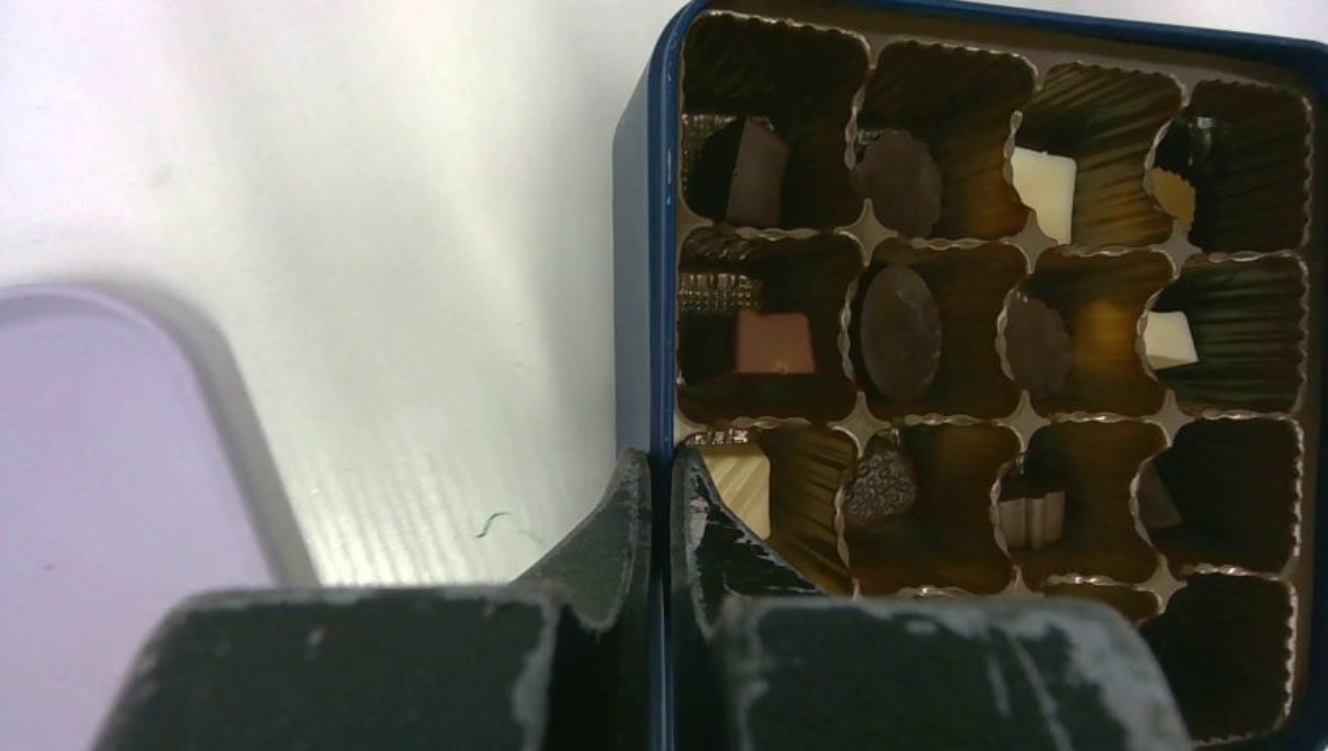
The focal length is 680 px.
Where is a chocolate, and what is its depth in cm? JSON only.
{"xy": [901, 316], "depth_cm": 17.7}
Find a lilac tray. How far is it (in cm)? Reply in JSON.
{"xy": [126, 515], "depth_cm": 17.4}
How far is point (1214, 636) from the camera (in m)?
0.181
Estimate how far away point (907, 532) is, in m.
0.184
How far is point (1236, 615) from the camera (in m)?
0.178
